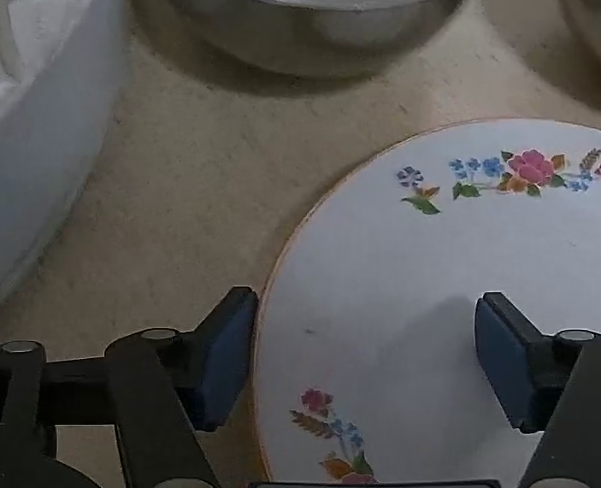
Input: How far away from the viewer does pixel [61, 473] sit? Round it.
Output: 7 centimeters
Input: Tell me: pixel [237, 82] or pixel [263, 18], which is nearer the camera?
Output: pixel [263, 18]
Input: Could you check which is nearer to the camera, pixel [321, 216] or pixel [477, 75]?
Output: pixel [321, 216]
Input: how far is pixel [321, 216] from pixel [61, 473] in real life
Round it.
Output: 11 centimeters
Input: Checking: how far is pixel [309, 73] from my camera right now? Round it.
Output: 21 centimeters
Input: From pixel [477, 75], how far is pixel [344, 222]? Round it.
Output: 11 centimeters
